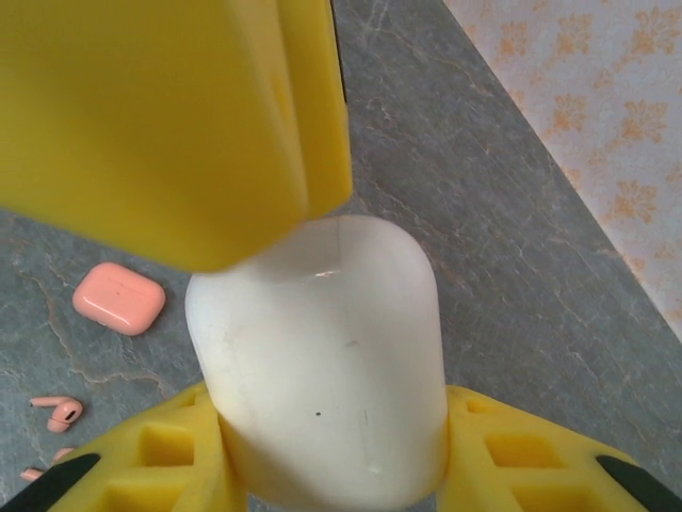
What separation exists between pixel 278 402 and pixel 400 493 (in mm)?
26

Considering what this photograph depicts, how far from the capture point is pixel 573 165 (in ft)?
1.86

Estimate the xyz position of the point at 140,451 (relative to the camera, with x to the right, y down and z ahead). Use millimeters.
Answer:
(-32, 31, 65)

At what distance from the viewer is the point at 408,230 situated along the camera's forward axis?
0.44 m

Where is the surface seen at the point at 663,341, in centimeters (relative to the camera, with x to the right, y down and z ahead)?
(36.6, 10.3, 47.5)

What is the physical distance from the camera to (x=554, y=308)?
1.475 feet

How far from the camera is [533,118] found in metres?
0.60

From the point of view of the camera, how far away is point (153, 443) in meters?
0.07

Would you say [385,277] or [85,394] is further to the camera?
[85,394]

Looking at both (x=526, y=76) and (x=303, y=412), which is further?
(x=526, y=76)

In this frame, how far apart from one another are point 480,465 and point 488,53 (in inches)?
27.47

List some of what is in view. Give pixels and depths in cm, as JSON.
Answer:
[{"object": "white charging case", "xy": [330, 352], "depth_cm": 6.3}]

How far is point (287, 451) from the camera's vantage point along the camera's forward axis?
0.217 ft

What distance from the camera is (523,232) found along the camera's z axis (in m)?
0.49

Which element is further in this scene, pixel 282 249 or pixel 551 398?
pixel 551 398

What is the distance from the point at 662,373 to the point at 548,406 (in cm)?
16.6

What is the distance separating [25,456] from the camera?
0.27 metres
